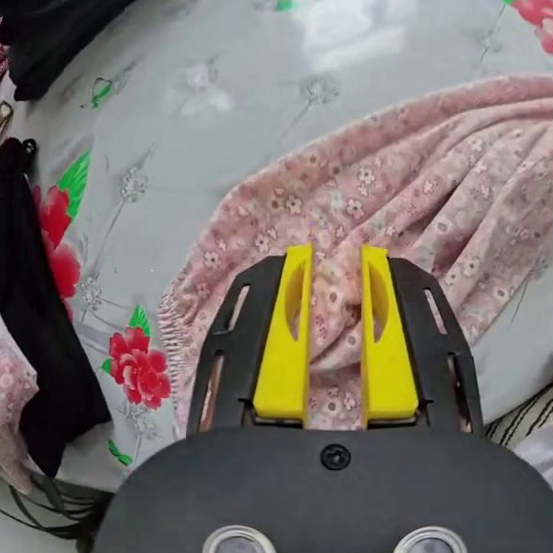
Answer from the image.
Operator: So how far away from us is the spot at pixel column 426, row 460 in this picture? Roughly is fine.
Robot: Roughly 0.04 m from the viewpoint.
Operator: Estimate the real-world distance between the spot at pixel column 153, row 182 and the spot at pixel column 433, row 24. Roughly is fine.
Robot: That's roughly 0.28 m.
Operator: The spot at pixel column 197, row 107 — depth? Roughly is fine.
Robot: Looks like 0.19 m.
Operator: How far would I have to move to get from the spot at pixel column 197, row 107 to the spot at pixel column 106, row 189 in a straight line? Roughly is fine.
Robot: ~0.11 m
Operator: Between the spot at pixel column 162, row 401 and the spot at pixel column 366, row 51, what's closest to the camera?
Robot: The spot at pixel column 366, row 51 sits closer.
